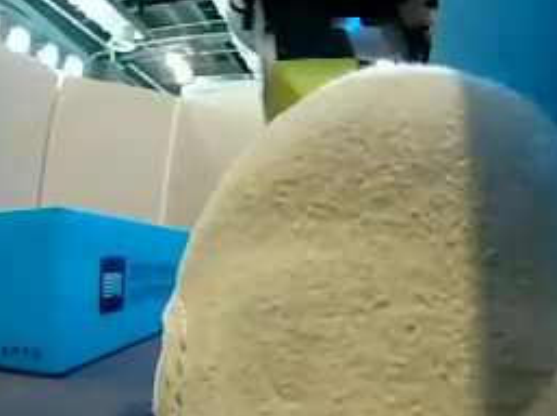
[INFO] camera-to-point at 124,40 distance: 5.82 m
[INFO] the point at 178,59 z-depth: 6.13 m
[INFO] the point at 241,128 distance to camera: 2.74 m
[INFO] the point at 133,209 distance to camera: 2.68 m
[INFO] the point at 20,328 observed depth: 0.35 m
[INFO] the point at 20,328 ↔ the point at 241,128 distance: 2.45 m
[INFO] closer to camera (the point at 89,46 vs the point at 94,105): The point at 94,105
